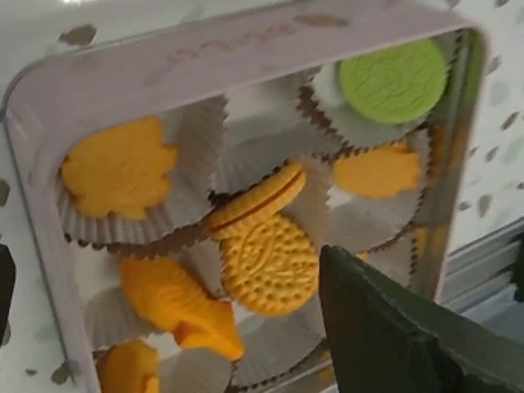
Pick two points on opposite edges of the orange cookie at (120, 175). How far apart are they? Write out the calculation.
True size ~ 4.1 cm
Opposite edges: (76, 198), (174, 148)
Size in the image = sqrt((174 - 76)**2 + (198 - 148)**2) = 110 px
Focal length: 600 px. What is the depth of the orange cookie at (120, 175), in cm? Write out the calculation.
Depth = focal length * true size / size in the image = 600 * 4.1 / 110 = 22.4 cm
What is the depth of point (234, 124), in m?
0.25
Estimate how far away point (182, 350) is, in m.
0.31
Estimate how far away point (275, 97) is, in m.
0.24
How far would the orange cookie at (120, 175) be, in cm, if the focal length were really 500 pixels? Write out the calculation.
Depth = focal length * true size / size in the image = 500 * 4.1 / 110 = 18.6 cm
